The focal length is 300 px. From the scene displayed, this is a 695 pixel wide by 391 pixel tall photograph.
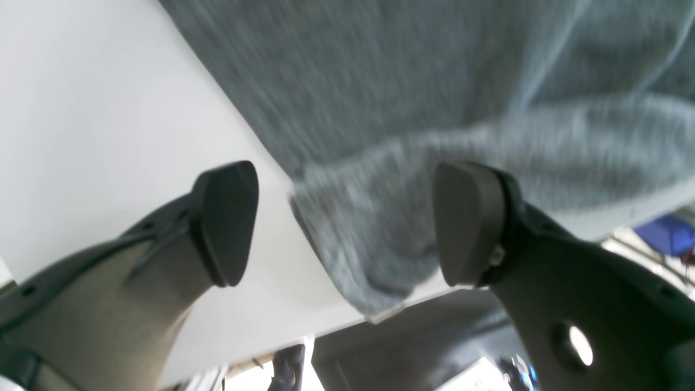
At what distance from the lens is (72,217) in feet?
0.742

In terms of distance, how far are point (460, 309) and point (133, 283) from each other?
55.7 centimetres

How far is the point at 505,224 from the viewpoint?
7.4 cm

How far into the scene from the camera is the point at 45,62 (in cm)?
19.0

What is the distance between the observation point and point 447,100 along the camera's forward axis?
17.4 centimetres

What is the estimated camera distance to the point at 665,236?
315 millimetres

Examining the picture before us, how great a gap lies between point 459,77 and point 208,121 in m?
0.160

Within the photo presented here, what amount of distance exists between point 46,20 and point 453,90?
0.259m

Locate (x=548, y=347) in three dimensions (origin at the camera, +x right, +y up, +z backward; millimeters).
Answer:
(45, -35, -68)

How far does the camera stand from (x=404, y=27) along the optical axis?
0.167 meters

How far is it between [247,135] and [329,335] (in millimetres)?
497

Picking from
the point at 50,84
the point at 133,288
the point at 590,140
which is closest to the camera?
the point at 133,288

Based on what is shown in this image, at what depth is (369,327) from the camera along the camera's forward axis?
56.3cm

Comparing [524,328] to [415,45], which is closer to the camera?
[524,328]

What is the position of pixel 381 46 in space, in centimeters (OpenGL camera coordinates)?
(1.7, 8.8, -17.1)

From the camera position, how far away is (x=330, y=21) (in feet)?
0.551

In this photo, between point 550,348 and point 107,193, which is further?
point 107,193

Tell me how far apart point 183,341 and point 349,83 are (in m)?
0.252

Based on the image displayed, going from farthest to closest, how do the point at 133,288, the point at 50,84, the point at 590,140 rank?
the point at 50,84
the point at 590,140
the point at 133,288

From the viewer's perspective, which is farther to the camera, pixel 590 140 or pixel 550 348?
pixel 590 140

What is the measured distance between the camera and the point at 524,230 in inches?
2.80

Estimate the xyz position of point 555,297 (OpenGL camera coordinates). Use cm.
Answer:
(4.5, -2.2, -6.5)

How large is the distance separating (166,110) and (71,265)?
0.561 ft
